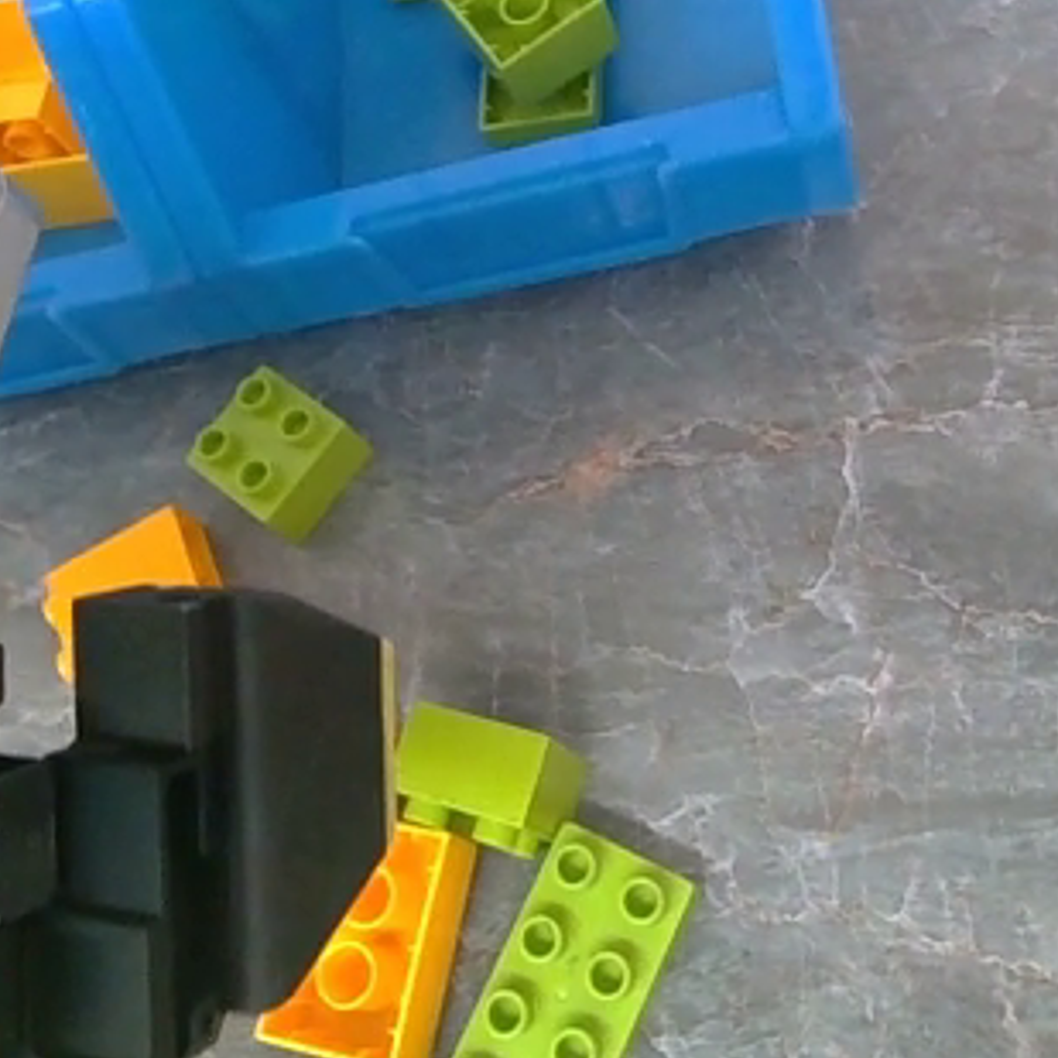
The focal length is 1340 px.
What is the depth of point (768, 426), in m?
0.321
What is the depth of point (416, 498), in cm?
33.9
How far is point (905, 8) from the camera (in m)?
0.359
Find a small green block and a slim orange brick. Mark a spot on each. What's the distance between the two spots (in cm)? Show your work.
Small green block: pixel (272, 450), depth ≈ 33.3 cm
Slim orange brick: pixel (364, 1011), depth ≈ 27.4 cm
Offset across the image ≈ 11.9 cm
Depth offset = 33.3 - 27.4 = 5.9 cm
Straight-line distance = sqrt(offset across the image^2 + depth offset^2) = sqrt(11.9^2 + 5.9^2) = 13.3 cm
